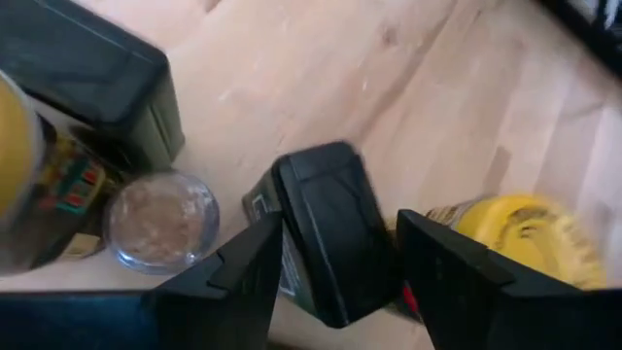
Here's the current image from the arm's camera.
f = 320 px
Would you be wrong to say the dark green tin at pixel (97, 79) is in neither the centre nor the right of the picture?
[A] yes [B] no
B
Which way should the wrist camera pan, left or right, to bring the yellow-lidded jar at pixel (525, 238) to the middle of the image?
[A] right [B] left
A
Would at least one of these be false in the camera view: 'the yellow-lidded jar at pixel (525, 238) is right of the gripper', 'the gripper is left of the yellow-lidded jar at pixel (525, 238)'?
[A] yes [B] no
B
